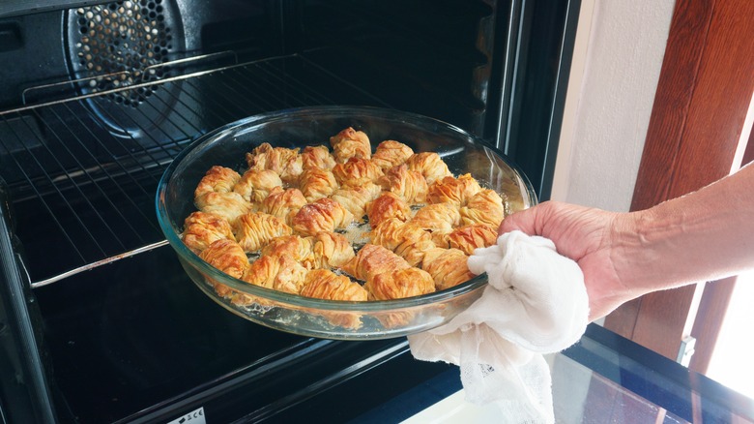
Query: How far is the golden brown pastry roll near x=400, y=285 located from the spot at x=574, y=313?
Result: 13.0 centimetres.
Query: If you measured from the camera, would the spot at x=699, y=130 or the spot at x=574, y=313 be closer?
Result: The spot at x=574, y=313.
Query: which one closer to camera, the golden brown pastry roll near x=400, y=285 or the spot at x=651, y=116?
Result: The golden brown pastry roll near x=400, y=285.
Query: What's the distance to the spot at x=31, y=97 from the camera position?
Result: 96.9 centimetres.
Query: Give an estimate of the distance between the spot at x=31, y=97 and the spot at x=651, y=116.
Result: 59.3 centimetres.
